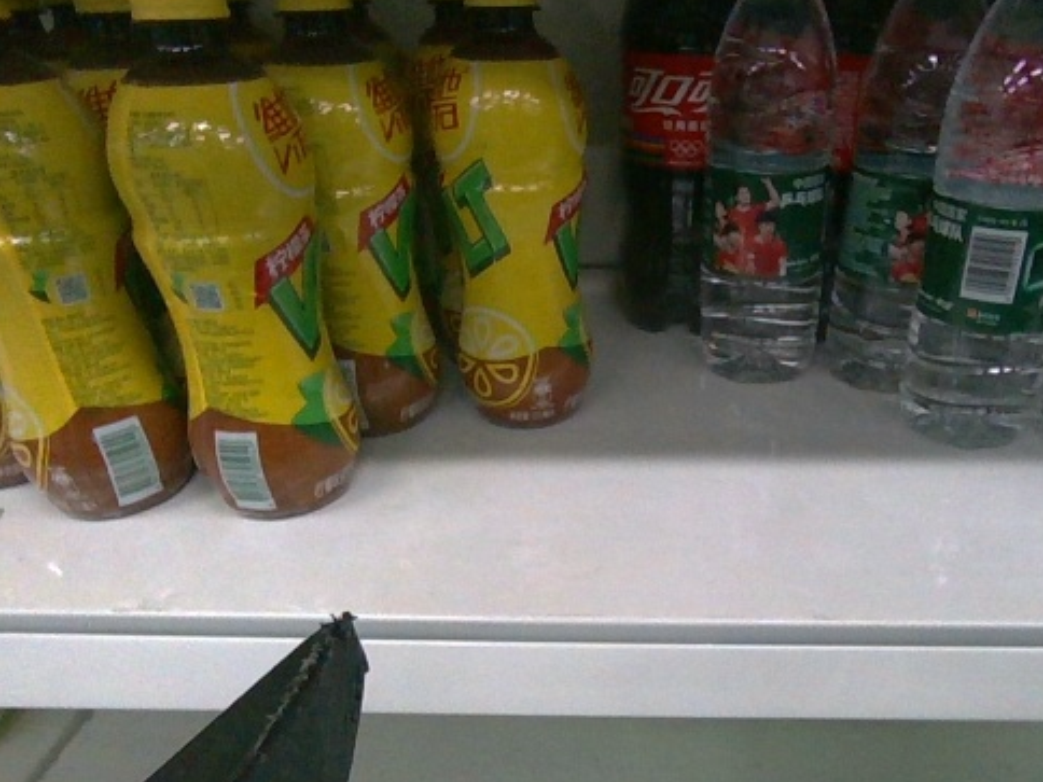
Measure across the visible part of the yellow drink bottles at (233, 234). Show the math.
Real size ≈ 6.1 cm
Edge pixels: (146, 259), (316, 211)
Size in the image = √((316 - 146)² + (259 - 211)²) = 177 px
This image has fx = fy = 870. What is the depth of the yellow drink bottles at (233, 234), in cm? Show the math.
Depth = focal length × real size / size in the image = 870 × 6.1 / 177 = 30.0 cm
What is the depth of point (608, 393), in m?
0.47
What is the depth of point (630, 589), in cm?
32.7
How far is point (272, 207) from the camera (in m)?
0.30
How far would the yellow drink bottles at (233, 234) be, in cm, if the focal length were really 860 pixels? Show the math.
Depth = focal length × real size / size in the image = 860 × 6.1 / 177 = 29.6 cm
